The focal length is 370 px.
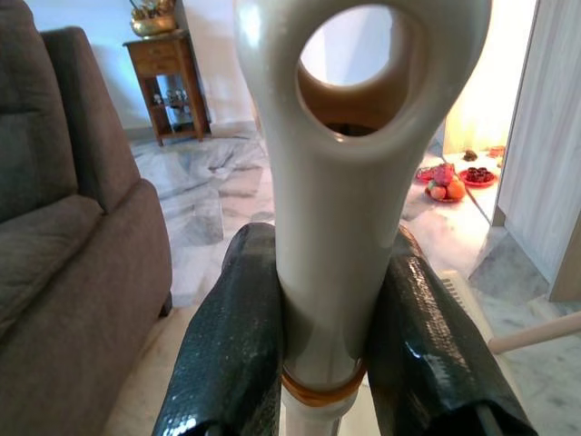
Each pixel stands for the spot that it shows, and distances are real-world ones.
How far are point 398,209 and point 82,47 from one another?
3.206 feet

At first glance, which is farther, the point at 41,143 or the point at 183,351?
the point at 41,143

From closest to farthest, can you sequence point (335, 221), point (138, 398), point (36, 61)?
1. point (335, 221)
2. point (36, 61)
3. point (138, 398)

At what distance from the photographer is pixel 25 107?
29.96 inches

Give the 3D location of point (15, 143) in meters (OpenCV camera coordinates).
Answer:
(-0.577, -0.153, 0.764)

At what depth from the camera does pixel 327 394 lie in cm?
8.6

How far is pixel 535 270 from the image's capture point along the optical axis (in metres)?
1.124

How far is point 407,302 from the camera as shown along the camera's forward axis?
0.205ft

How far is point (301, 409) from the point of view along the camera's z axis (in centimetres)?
9.3

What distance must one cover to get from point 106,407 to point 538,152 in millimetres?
1270

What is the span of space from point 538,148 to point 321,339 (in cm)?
118.1

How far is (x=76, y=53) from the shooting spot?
0.809 metres

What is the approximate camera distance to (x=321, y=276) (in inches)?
2.53

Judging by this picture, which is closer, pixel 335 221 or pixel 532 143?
pixel 335 221

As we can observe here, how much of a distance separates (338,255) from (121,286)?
890 millimetres

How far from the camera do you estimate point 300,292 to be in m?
0.069

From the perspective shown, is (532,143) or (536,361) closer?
(536,361)

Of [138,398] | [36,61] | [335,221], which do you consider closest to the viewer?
[335,221]

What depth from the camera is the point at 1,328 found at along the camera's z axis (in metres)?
0.567

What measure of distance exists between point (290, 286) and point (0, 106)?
0.939m

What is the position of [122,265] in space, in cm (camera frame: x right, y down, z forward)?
(-39.4, 11.2, 84.5)

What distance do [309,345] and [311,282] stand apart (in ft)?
0.060

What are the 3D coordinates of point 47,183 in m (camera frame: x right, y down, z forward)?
(-0.527, -0.072, 0.787)
